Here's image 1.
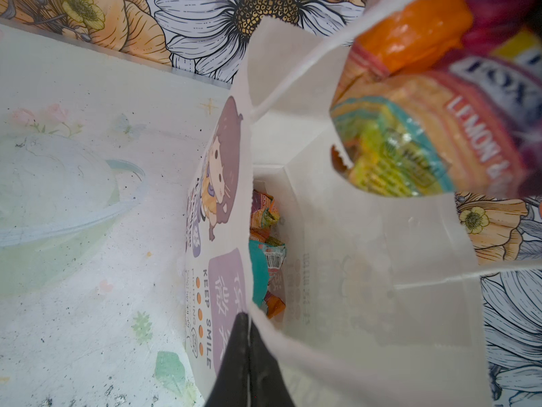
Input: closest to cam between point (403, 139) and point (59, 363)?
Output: point (403, 139)
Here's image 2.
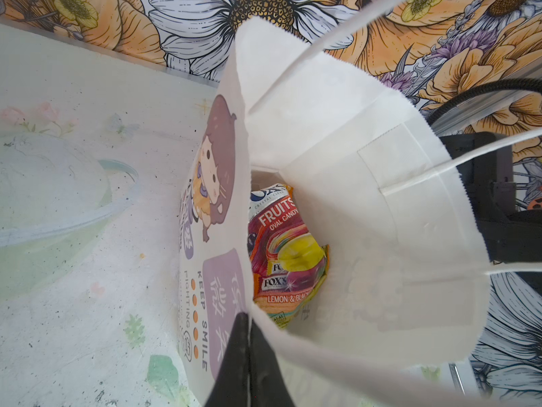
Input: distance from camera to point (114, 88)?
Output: about 343mm
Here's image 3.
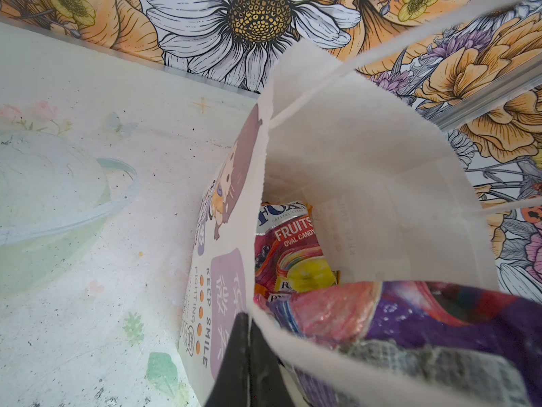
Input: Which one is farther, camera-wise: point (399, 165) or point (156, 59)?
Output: point (156, 59)
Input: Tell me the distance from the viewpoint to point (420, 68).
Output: about 504mm
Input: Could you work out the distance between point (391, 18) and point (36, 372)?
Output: about 662mm
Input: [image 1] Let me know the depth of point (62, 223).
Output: about 267mm
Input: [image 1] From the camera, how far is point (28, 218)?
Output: about 253mm
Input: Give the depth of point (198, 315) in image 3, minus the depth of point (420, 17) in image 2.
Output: -213mm
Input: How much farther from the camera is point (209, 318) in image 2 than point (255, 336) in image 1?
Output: 64mm
